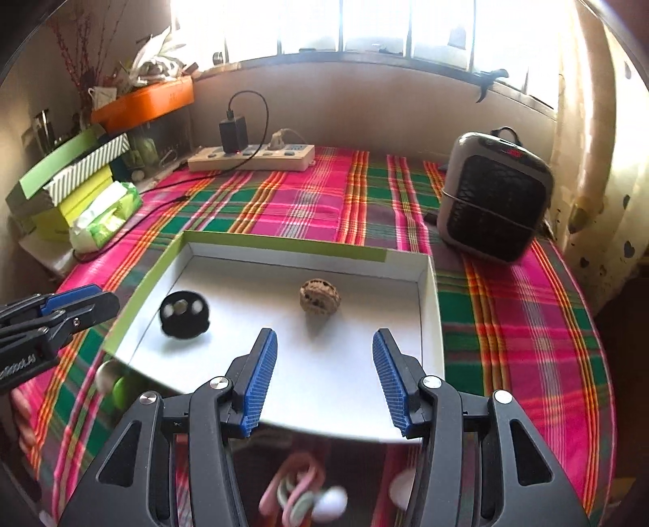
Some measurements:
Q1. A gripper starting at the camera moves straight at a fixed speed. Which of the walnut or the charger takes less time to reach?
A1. the walnut

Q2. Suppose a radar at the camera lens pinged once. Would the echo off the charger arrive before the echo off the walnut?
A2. no

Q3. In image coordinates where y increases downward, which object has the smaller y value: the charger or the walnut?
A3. the charger

